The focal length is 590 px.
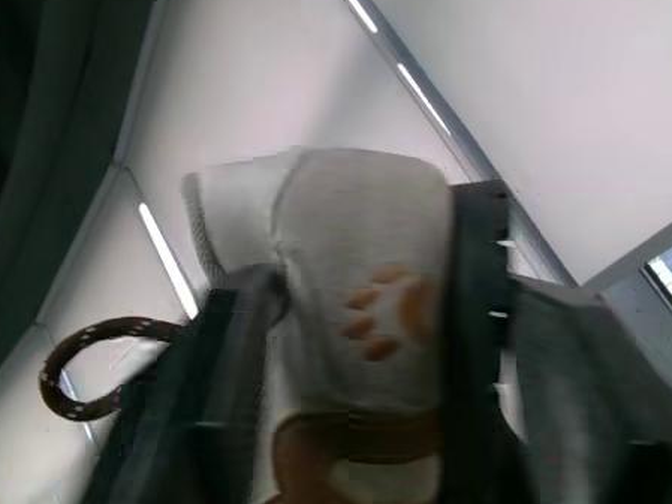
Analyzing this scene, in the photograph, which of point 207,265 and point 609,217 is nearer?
point 207,265

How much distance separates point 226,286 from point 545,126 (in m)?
0.99

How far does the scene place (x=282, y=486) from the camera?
11.5cm

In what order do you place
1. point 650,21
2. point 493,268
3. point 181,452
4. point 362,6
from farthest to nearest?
point 362,6 > point 650,21 > point 493,268 > point 181,452

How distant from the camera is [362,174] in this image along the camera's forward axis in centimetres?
11.9

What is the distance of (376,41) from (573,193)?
480mm

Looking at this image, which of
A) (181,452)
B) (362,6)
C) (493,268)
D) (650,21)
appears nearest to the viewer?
(181,452)

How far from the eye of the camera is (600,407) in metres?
0.08

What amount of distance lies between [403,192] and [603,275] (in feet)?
3.19

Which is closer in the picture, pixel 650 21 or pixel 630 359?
pixel 630 359

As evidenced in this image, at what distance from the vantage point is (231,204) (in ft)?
0.38

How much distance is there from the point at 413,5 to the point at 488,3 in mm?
156

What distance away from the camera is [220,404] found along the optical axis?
0.259 ft

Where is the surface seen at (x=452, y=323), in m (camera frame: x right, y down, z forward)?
(0.022, 0.013, 0.108)

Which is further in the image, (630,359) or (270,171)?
(270,171)

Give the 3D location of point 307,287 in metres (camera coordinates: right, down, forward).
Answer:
(-0.005, 0.007, 0.110)

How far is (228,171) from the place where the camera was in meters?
0.12

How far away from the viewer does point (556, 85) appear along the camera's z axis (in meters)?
0.96

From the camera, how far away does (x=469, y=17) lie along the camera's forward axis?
1.03 metres

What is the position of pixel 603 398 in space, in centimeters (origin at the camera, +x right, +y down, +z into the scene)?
(3.7, 2.0, 8.0)

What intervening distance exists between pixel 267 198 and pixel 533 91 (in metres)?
0.98

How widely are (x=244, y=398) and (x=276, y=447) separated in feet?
0.13

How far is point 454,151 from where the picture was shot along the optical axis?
110.1cm
